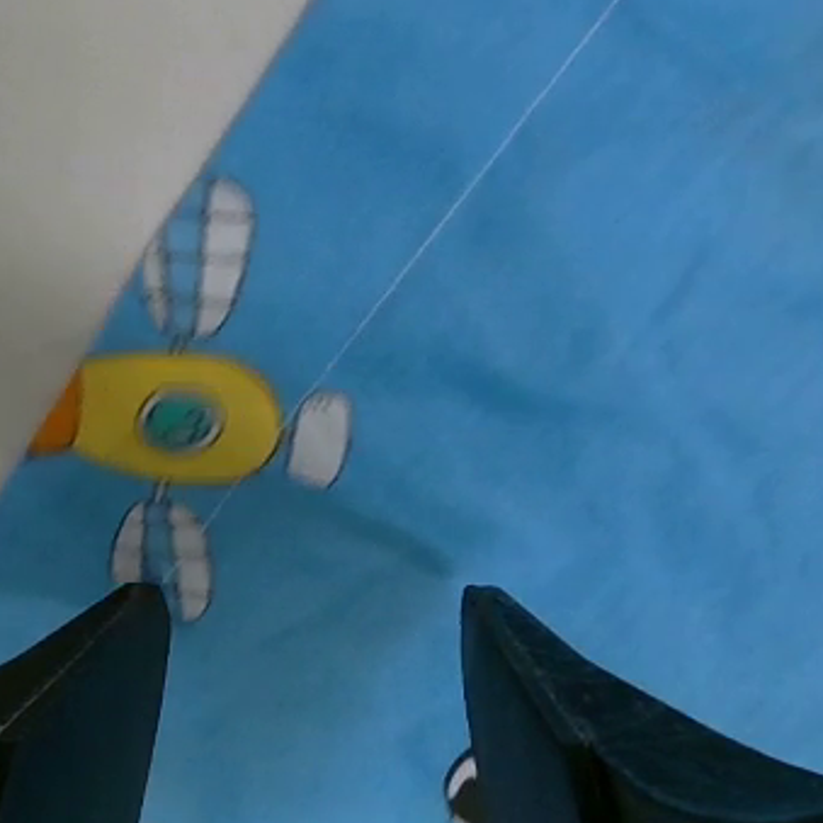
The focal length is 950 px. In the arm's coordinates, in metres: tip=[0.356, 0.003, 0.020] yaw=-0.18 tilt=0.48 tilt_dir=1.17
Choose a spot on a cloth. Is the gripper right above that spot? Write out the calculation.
Cloth: at (583, 205)
Going straight down, the gripper lands at: (305, 589)
Offset right in the image: about 0.039 m
Offset up in the image: about 0.060 m
Image right, in the arm's axes = (cos(yaw), sin(yaw)) = (cos(-0.18), sin(-0.18)) = (0.984, -0.179)
Image up, in the arm's axes = (-sin(yaw), cos(yaw)) = (0.179, 0.984)
Move = offset right * image right + offset up * image up = 0.039 * (0.984, -0.179) + 0.060 * (0.179, 0.984) = (0.049, 0.052) m
Target = tip + move = (0.356, 0.003) + (0.049, 0.052) = (0.405, 0.055) m
Distance to move = sqrt(0.049^2 + 0.052^2) = 0.071 m
Lined up (within 0.02 m)? 0.071 >= 0.02, so no
